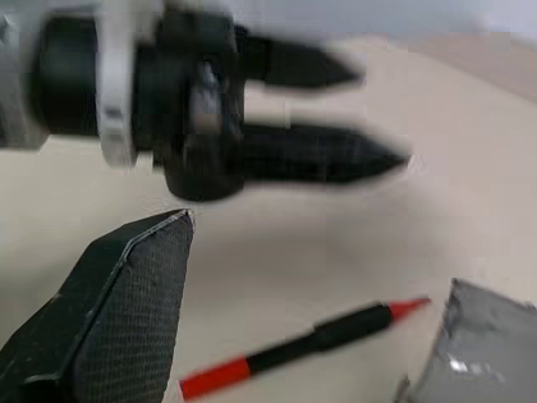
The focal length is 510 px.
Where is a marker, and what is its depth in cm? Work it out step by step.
Position in the image: (301, 344)
Opposite edges: (179, 389), (428, 299)
Size in the image = sqrt((428 - 179)^2 + (389 - 299)^2) = 265 px
True size ≈ 13.6 cm
Depth = focal length * true size / size in the image = 510 * 13.6 / 265 = 26.2 cm
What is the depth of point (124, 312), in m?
0.069
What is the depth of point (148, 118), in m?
0.186
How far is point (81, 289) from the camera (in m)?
0.067
